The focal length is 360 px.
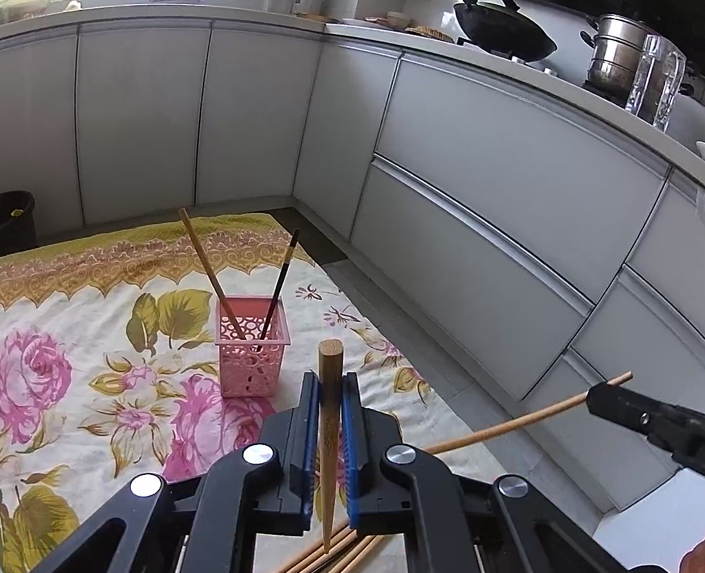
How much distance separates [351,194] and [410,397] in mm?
815

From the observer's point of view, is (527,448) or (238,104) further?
(238,104)

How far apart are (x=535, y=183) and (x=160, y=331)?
74.1cm

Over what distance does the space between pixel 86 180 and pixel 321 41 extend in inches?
35.29

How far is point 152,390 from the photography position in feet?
1.21

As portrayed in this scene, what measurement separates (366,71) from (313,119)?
31.3 centimetres

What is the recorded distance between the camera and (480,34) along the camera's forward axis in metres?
0.82

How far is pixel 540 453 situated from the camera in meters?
0.80

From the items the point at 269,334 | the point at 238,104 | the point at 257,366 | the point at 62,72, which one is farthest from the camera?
the point at 238,104

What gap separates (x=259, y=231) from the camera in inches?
27.33

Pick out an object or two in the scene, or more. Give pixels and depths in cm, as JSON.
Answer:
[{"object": "pink perforated holder", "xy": [250, 354], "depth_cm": 35.7}, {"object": "wooden chopstick", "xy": [329, 382], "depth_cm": 11.8}, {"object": "floral cloth", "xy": [56, 359], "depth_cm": 34.2}]

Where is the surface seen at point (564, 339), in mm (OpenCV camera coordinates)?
(463, 110, 685)

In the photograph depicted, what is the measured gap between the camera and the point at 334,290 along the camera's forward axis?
610mm

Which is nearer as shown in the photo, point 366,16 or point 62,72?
point 62,72

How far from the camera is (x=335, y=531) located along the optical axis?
297 millimetres

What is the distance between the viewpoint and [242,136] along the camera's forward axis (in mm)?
1120

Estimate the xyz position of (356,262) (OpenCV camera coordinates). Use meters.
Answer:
(0.015, -0.081, 1.240)

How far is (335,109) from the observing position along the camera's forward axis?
3.611ft
